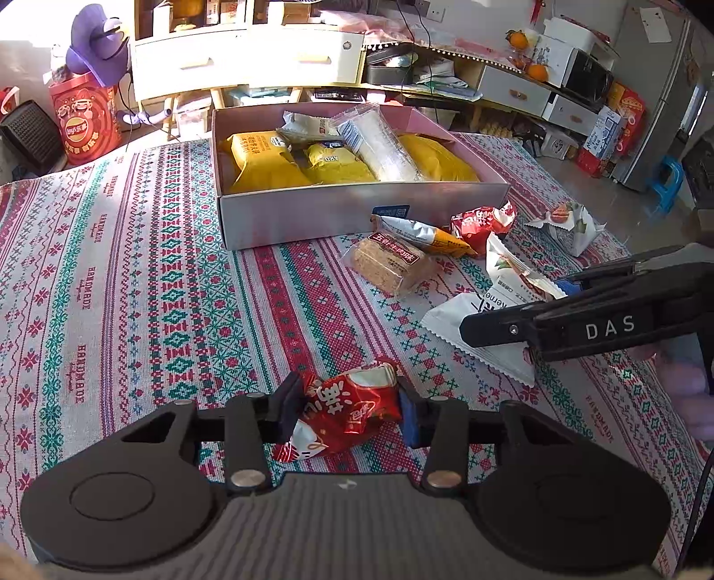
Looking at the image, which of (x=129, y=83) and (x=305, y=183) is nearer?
(x=305, y=183)

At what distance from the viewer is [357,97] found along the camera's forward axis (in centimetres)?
104.6

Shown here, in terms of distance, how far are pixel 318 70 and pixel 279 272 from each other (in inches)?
40.56

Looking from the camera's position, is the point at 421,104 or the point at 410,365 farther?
the point at 421,104

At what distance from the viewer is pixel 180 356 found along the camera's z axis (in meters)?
0.169

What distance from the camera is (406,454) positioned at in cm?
15.4

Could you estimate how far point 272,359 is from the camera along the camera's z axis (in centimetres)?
17.9

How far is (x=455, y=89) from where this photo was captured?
1036mm

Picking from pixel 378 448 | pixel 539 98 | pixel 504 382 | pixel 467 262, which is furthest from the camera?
pixel 539 98

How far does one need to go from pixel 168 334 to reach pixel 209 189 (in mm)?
155

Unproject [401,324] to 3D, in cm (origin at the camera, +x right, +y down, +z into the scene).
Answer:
(3.3, 1.1, 20.0)

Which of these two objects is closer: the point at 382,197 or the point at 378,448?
the point at 378,448

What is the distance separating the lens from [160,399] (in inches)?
5.97

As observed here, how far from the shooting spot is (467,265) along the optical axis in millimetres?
246

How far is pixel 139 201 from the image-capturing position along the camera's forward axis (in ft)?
0.812

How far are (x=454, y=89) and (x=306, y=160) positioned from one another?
1.142 meters

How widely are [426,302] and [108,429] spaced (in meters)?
0.207

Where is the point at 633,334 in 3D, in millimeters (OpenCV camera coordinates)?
(102, 10, 86)

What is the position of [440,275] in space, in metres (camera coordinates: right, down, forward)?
(0.067, -0.022, 0.234)

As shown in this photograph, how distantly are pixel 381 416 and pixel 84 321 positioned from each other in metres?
0.193

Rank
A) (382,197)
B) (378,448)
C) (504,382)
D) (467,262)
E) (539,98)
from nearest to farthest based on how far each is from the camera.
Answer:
(378,448)
(504,382)
(382,197)
(467,262)
(539,98)

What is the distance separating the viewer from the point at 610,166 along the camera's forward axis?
1.478 m

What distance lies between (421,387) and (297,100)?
1146 millimetres
